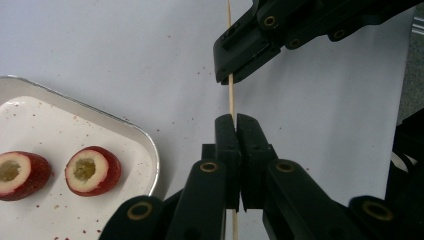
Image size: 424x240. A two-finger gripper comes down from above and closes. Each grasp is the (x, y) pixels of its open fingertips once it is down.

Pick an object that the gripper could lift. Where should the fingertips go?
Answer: [[96, 141], [108, 206]]

